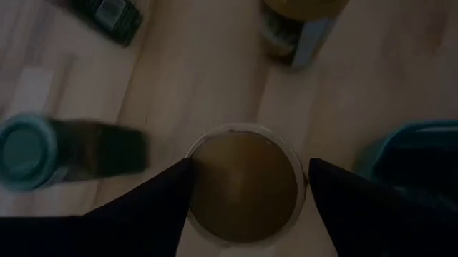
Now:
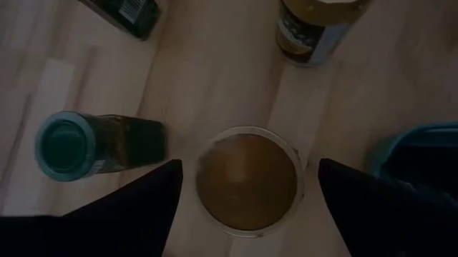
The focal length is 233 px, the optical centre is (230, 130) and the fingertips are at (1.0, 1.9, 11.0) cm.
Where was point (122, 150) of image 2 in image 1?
[90, 156]
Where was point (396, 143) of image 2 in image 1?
[385, 142]
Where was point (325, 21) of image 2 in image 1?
[304, 14]
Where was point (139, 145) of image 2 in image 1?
[113, 152]
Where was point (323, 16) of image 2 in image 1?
[301, 7]
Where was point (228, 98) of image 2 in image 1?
[212, 103]
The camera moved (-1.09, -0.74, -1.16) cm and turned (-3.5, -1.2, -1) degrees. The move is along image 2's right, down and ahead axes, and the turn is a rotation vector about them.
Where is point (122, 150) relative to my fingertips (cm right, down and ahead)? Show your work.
Match in image 1: (90, 156)
Lens distortion: small
Without the rotation = (90, 156) rotated by (3.5, 1.2, 1) degrees = (97, 139)
Shift in x = 97 - 122 = -25 px
Pixels from centre = 97 - 230 = -133 px
Depth = (focal length * move right - pixels from centre * move ahead) / shift = (233 * (-1.09) - (-133) * (-1.16)) / (-25) = (-253.97 - 154.28) / (-25) = -408.25 / (-25) = 16.3 cm
Right of the camera = (x - centre x) * depth / focal length = (122 - 230) * 16.3 / 233 = -7.6 cm
Down from the camera = (y - centre y) * depth / focal length = (150 - 130) * 16.3 / 233 = 1.4 cm
From the fingertips = (right, down, depth) - fingertips = (-7.6, 1.4, 16.3) - (1.0, 1.9, 11.0) = (-8.6, -0.5, 5.3) cm
Would the fingertips close on that exact spot? no
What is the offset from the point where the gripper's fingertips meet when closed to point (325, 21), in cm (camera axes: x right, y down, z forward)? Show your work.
Match in image 1: (304, 14)
Lens distortion: small
Without the rotation = (304, 14) rotated by (3.5, 1.2, 1) degrees = (314, -4)
Shift in y = -4 - 21 = -25 px
Pixels from centre = -4 - 130 = -134 px
Depth = (focal length * move down - pixels from centre * move ahead) / shift = (233 * (-0.74) - (-134) * (-1.16)) / (-25) = (-172.42 - 155.44) / (-25) = -327.86 / (-25) = 13.1 cm
Right of the camera: about 5.4 cm
Down from the camera: about -6.3 cm
From the fingertips = (right, down, depth) - fingertips = (5.4, -6.3, 13.1) - (1.0, 1.9, 11.0) = (4.4, -8.2, 2.1) cm
Would the fingertips close on that exact spot? no
